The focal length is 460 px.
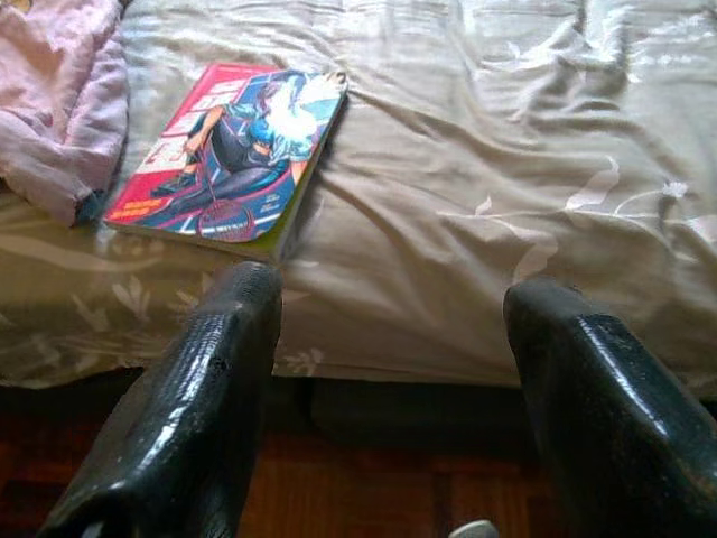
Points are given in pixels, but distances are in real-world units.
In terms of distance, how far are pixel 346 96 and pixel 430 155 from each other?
4.36 inches

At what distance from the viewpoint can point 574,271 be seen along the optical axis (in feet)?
1.10

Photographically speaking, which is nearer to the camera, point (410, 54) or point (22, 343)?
point (22, 343)

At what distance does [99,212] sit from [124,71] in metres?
0.17

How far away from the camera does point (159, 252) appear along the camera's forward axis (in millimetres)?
353

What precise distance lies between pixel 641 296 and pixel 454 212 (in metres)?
0.15

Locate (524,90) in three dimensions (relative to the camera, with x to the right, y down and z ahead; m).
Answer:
(0.157, -0.170, 0.422)

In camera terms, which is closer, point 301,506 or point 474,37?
point 474,37

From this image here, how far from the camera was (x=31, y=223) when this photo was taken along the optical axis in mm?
366

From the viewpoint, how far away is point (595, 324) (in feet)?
0.23

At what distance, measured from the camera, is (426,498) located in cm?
63.2

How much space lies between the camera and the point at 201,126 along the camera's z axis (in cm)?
40.4

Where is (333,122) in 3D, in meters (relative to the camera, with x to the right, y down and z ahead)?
(-0.023, -0.134, 0.410)

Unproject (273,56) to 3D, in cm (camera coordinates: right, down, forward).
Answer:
(-8.9, -22.4, 47.1)

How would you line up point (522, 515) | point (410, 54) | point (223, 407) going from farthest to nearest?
point (522, 515) > point (410, 54) > point (223, 407)

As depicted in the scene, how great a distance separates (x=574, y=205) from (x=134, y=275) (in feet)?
1.14

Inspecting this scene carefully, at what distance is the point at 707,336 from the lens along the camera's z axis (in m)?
0.34

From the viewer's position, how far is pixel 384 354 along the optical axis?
37.6 centimetres

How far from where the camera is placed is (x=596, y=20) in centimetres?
49.1

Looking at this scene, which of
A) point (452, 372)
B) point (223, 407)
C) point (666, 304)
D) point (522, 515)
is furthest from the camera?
point (522, 515)

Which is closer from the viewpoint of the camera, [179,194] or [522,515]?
[179,194]

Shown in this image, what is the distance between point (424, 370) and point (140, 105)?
370 millimetres

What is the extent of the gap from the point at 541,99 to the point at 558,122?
1.33 inches
